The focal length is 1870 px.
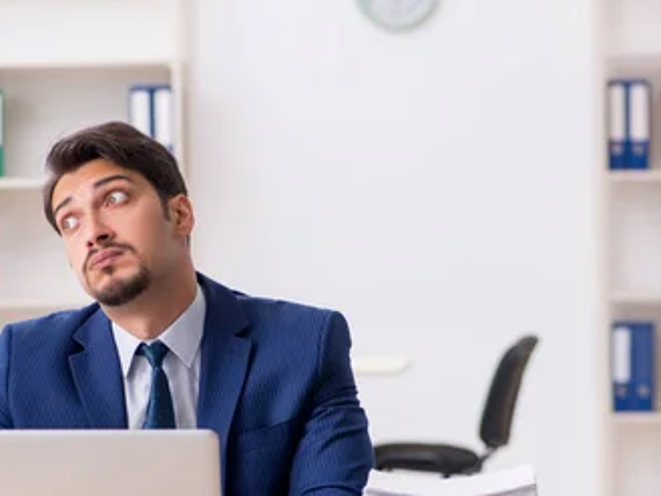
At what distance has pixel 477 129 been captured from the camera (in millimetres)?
6912

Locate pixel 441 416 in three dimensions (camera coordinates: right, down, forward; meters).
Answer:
(0.41, 0.63, 6.97)

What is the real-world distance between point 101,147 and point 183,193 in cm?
17

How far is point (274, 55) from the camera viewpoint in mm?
6917

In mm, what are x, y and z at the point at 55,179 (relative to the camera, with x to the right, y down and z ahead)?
(-373, -93, 2535)

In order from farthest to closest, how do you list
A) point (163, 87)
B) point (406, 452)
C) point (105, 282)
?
point (163, 87) → point (406, 452) → point (105, 282)

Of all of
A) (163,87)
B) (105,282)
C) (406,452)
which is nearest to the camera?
(105,282)

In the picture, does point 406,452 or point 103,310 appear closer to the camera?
point 103,310

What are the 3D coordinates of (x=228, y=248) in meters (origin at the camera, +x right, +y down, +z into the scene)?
(-0.38, 0.00, 6.95)

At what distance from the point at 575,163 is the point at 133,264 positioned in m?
4.53

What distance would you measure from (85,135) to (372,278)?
14.6 ft

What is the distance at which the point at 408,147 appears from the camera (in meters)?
6.93

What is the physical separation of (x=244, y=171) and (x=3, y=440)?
4.89 metres

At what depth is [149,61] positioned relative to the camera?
6707mm

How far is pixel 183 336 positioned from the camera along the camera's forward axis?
8.64 feet

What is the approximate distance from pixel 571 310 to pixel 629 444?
21.8 inches

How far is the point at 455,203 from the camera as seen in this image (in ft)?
22.7

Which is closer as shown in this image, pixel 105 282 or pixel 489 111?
pixel 105 282

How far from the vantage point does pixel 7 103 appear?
700 cm

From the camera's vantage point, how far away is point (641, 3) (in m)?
6.88

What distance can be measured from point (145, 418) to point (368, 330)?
438 cm

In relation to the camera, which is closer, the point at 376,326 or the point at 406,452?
the point at 406,452

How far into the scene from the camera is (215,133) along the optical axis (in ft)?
22.7
